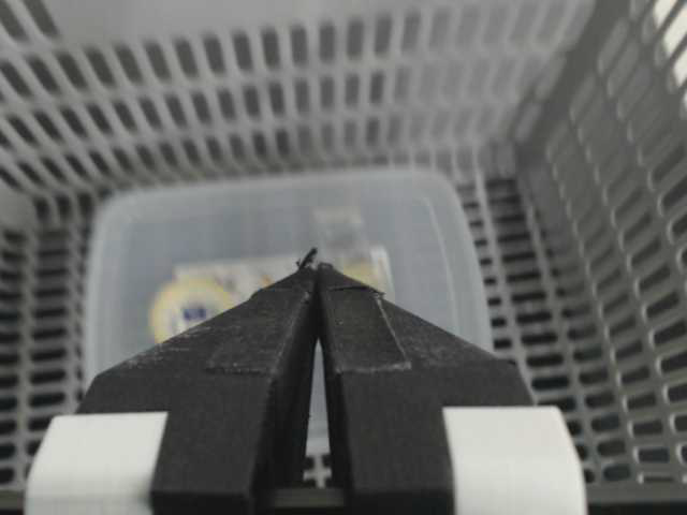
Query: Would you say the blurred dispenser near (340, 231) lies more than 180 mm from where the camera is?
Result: Yes.
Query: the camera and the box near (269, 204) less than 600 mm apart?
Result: Yes.
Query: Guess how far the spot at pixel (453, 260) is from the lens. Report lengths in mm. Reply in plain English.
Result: It's roughly 376 mm from the lens.
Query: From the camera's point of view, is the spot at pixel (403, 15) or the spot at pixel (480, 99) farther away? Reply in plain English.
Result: The spot at pixel (480, 99) is farther.
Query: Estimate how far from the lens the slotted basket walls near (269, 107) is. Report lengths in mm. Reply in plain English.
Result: Estimated at 430 mm.
